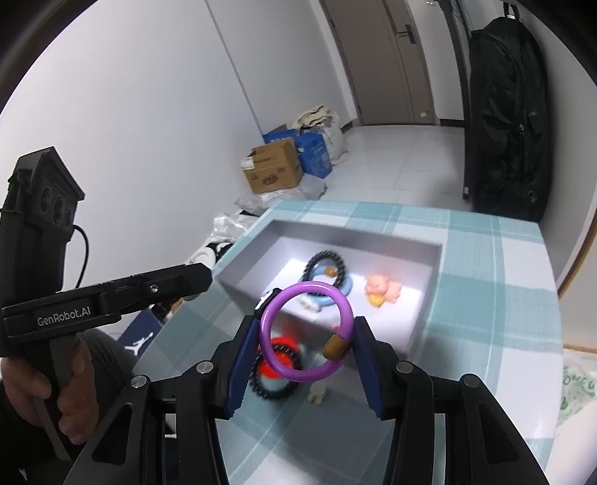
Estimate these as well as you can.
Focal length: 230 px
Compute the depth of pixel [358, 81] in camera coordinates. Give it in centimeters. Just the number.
197.7
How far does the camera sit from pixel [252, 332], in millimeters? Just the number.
103
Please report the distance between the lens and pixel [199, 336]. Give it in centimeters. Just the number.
24.2
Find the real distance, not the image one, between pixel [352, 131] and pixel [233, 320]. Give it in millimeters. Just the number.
2406
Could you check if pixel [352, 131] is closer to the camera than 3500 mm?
Yes
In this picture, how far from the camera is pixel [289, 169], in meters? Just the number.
1.135
